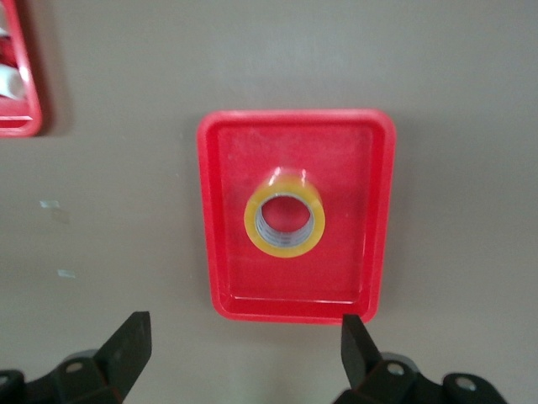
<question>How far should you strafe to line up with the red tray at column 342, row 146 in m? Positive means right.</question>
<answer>0.113</answer>
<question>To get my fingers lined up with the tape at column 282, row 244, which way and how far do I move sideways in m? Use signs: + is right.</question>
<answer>0.031</answer>
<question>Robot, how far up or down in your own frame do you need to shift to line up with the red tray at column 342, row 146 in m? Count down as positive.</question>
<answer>-0.104</answer>
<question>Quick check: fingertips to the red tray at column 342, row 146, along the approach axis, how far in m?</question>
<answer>0.304</answer>
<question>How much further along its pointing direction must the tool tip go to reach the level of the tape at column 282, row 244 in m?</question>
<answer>0.305</answer>
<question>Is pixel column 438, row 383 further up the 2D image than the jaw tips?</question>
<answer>no</answer>
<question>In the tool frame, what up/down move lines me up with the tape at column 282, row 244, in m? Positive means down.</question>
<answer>0.035</answer>
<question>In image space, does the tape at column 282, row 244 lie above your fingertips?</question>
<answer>yes</answer>
